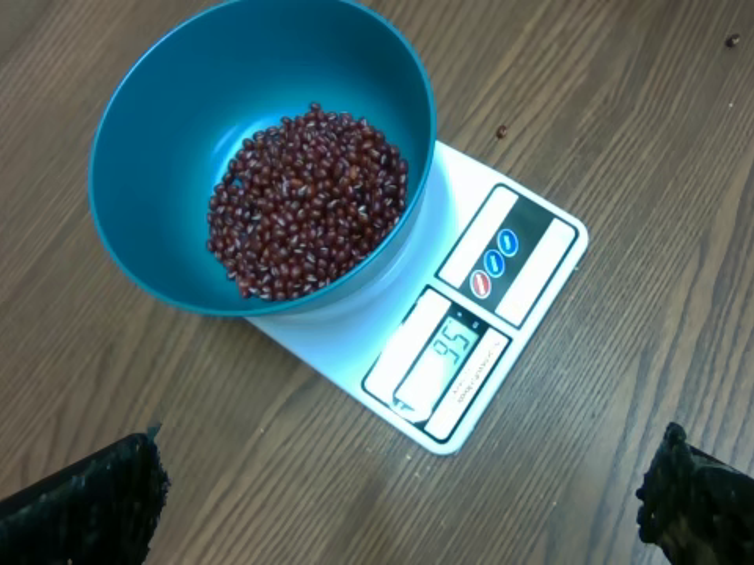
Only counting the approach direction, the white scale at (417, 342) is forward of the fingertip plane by 16.4 cm.
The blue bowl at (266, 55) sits 25.9 cm from the gripper's fingertips.
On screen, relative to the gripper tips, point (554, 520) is lower.
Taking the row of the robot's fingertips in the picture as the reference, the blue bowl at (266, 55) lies above it.
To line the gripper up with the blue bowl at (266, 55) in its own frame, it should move 8.2 cm to the left and 6.2 cm up.
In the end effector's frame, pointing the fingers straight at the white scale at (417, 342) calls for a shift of 0.2 cm to the right and 7.9 cm down.
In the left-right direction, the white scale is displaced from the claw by 0.2 cm to the right.
